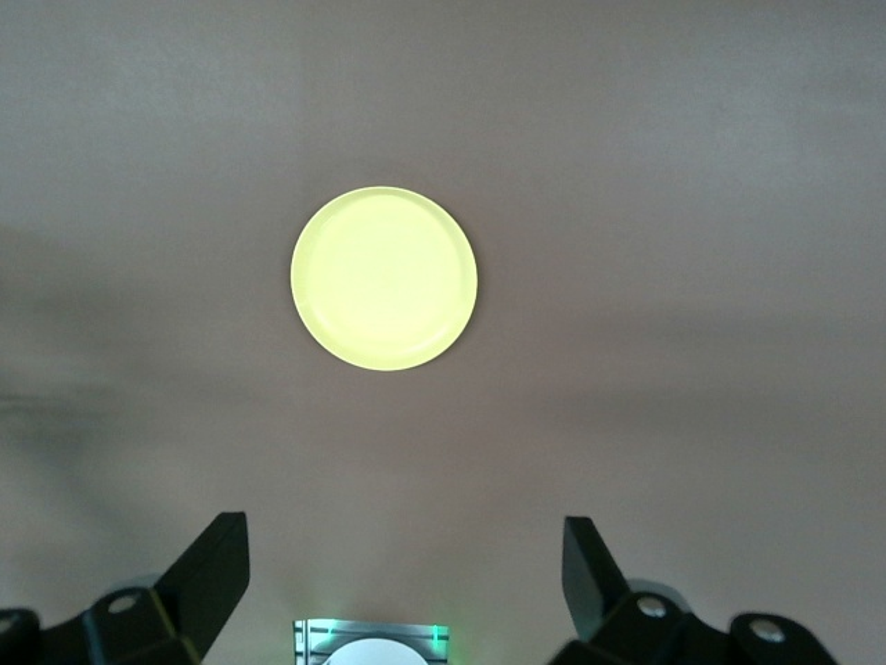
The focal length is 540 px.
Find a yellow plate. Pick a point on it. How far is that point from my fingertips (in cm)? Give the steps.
Where the fingertips would meet: pixel (411, 529), depth ≈ 16.4 cm
Yellow plate: pixel (385, 277), depth ≈ 54.4 cm
Ahead = object depth - fingertip depth = 54.4 - 16.4 = 38.0 cm
Right of the fingertips ≈ -5.1 cm
Down from the fingertips ≈ -11.7 cm
Straight-line distance = sqrt(ahead^2 + right^2 + down^2) = sqrt(38.0^2 + (-5.1)^2 + (-11.7)^2) = 40.1 cm
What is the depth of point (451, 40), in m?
0.488
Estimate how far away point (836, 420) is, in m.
0.579
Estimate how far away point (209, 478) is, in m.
0.609
